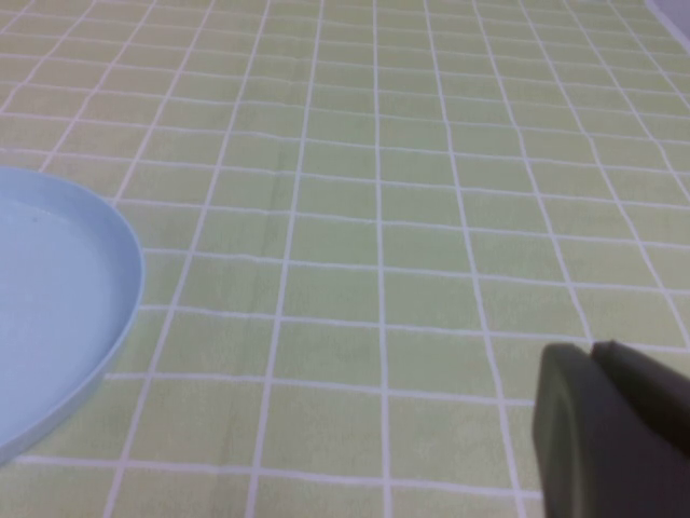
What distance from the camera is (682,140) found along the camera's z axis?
0.48 meters

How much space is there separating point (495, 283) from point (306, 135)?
0.569 feet

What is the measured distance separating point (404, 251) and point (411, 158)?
0.322 ft

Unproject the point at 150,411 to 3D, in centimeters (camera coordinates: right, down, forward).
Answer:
(-7.7, 5.6, 26.4)

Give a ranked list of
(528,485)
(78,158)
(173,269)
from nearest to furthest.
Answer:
1. (528,485)
2. (173,269)
3. (78,158)

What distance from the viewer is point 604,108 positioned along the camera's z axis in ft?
1.67

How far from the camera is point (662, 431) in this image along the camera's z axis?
0.09 m

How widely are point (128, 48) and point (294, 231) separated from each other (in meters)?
0.26

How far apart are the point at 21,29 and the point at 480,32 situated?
0.39 meters

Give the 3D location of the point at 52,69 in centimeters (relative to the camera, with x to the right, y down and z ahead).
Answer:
(-21.1, -14.7, 47.9)

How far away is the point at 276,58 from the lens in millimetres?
526

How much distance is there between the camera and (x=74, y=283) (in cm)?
31.2

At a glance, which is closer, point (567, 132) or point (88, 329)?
point (88, 329)

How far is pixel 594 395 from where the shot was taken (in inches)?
3.73

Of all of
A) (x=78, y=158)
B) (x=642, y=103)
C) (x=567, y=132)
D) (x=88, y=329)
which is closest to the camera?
(x=88, y=329)

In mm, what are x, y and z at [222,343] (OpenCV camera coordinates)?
(-54, 32, 294)

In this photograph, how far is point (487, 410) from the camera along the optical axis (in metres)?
0.28

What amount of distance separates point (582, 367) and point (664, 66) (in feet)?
1.89

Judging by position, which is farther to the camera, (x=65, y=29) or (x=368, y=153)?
(x=65, y=29)

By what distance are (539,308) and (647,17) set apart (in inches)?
19.60

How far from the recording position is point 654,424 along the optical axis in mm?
88

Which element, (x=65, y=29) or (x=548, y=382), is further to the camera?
(x=65, y=29)

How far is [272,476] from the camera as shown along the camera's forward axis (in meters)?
0.25
